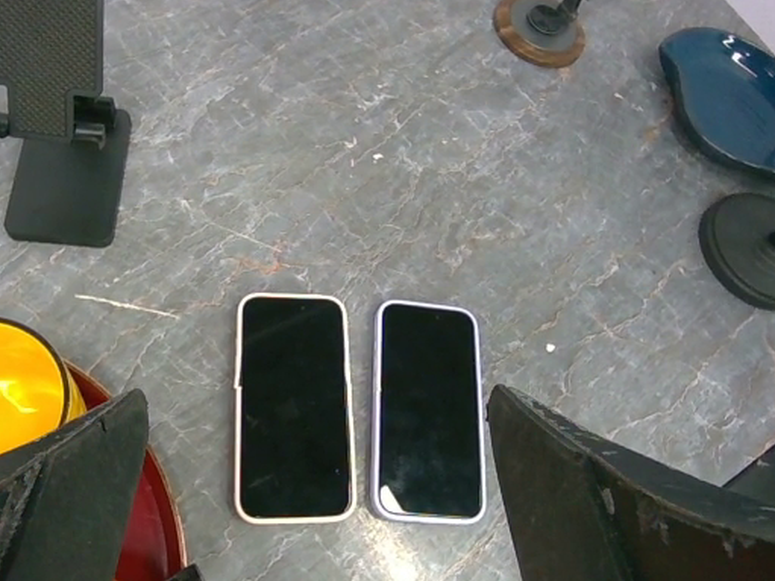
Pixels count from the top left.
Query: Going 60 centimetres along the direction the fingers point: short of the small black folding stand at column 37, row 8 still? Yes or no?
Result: No
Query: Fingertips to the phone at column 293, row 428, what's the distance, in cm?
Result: 23.5 centimetres
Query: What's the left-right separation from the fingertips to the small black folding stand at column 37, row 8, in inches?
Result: Left 6.0 inches
